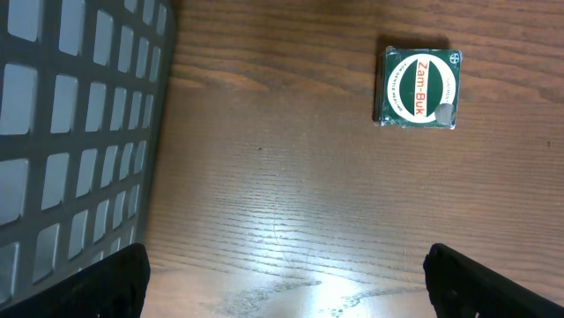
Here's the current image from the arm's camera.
Prompt: In the wrist view, how should the gripper be shifted to sit in line with the small green tin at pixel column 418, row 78? Roughly is fine. Don't use digits.
Response: one hundred ten millimetres right, thirty millimetres up

Prompt: How far ahead, along the approach direction, is the small green tin from the gripper fingers? Roughly is fine. Don't use digits.
Response: one hundred sixty-seven millimetres

